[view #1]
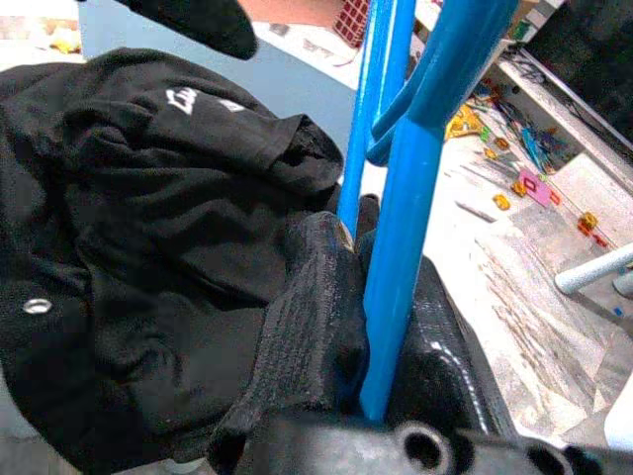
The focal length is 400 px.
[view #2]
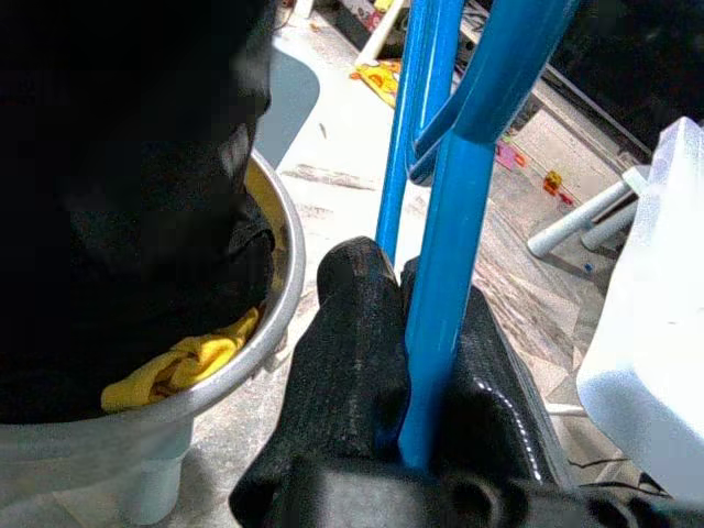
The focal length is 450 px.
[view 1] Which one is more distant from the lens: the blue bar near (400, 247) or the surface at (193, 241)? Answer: surface at (193, 241)
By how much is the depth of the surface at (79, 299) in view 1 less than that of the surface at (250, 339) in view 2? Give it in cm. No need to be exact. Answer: 5
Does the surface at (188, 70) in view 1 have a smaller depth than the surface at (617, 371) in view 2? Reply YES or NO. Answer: NO
